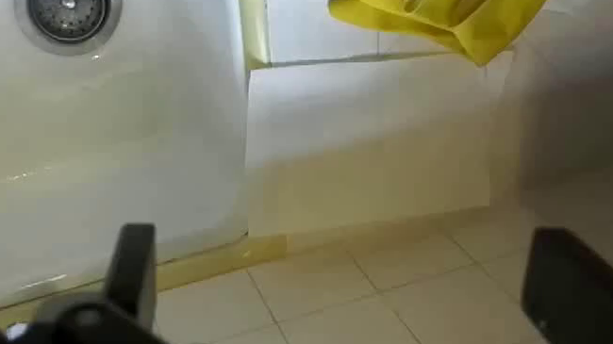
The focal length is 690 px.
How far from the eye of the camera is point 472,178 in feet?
2.62

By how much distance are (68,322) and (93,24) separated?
26.76 inches

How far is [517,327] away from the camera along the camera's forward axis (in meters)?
0.66

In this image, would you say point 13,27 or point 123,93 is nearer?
point 13,27

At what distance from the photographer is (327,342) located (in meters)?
0.64

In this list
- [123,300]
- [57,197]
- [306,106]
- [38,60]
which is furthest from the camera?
[57,197]

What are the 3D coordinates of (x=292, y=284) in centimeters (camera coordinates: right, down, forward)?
(-1.5, 11.5, 71.5)

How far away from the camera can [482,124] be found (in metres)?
0.77

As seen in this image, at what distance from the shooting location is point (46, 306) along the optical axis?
2.241ft

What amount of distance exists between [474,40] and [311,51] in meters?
0.15

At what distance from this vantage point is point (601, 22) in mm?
768

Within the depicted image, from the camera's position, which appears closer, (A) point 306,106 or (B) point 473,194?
(A) point 306,106

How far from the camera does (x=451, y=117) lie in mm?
746

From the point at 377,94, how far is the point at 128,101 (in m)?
0.29

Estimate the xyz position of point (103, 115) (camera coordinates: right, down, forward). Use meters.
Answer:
(-0.237, -0.066, 0.783)

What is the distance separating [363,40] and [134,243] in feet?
1.80

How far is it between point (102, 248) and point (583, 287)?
63.0 centimetres

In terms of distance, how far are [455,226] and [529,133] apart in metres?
0.13

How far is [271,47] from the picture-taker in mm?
634

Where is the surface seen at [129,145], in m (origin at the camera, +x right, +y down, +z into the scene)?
(-0.213, -0.032, 0.813)

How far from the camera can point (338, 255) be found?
29.58 inches

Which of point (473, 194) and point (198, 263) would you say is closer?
point (198, 263)

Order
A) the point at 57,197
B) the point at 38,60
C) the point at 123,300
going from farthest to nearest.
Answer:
the point at 57,197 → the point at 38,60 → the point at 123,300
